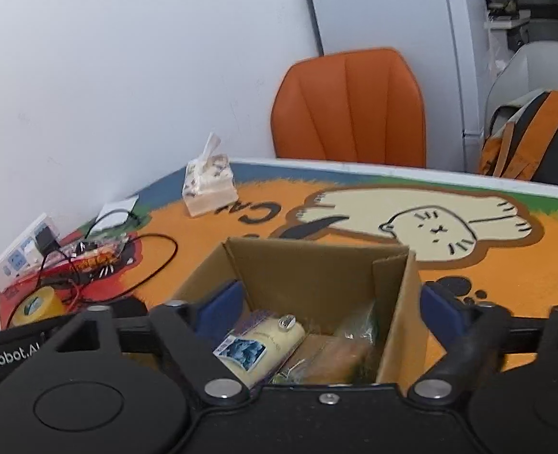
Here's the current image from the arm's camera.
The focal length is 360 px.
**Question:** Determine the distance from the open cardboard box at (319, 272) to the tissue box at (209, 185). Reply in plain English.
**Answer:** Looks like 36.2cm.

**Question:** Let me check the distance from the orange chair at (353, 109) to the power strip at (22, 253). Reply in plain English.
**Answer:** Around 97.9cm.

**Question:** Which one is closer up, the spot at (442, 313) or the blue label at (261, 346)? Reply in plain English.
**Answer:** The spot at (442, 313) is the nearer one.

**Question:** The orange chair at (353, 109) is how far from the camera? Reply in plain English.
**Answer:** 105.8cm.

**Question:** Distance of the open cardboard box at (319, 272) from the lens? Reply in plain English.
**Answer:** 26.4cm.

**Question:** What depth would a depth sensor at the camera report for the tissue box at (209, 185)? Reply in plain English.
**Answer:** It's 58.1cm away.

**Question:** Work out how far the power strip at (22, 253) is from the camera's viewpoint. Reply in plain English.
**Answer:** Roughly 57.6cm from the viewpoint.

